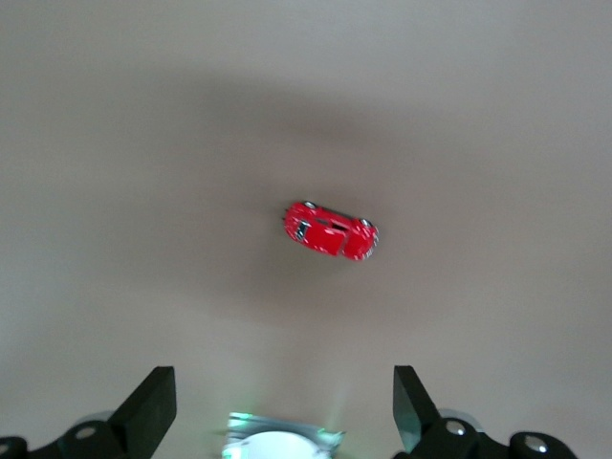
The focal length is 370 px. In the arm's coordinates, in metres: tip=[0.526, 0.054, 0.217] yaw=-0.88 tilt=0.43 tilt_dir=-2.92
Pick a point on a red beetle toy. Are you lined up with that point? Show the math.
Red beetle toy: pixel (331, 230)
Going straight down, the gripper lands at: (342, 198)
Gap right in the image ≈ -0.008 m
Gap up in the image ≈ -0.022 m
Image right, in the arm's axes = (cos(yaw), sin(yaw)) = (cos(-0.88), sin(-0.88)) = (0.637, -0.771)
Image up, in the arm's axes = (-sin(yaw), cos(yaw)) = (0.771, 0.637)
Move = gap right * image right + gap up * image up = -0.008 * (0.637, -0.771) + (-0.022) * (0.771, 0.637) = (-0.022, -0.008) m
Target = tip + move = (0.526, 0.054) + (-0.022, -0.008) = (0.504, 0.046) m
Distance to move = sqrt((-0.022)^2 + (-0.008)^2) = 0.023 m
Lined up (within 0.02 m)? 0.023 >= 0.02, so no
